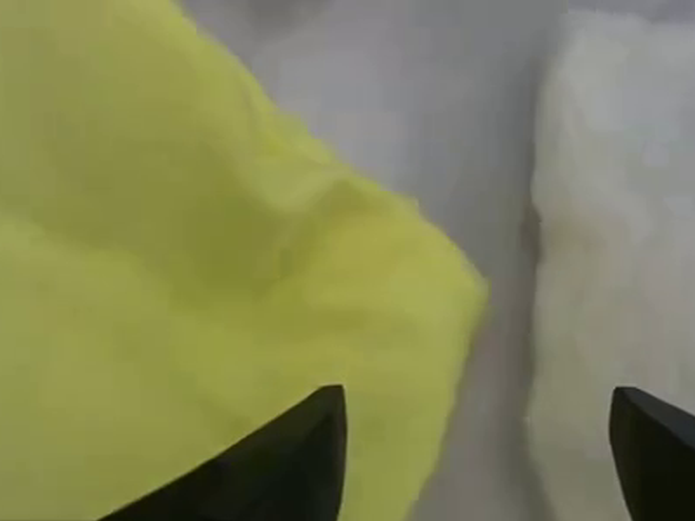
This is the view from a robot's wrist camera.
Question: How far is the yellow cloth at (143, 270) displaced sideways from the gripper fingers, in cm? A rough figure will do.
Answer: 8 left

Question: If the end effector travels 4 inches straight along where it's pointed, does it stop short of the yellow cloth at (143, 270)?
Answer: Nope

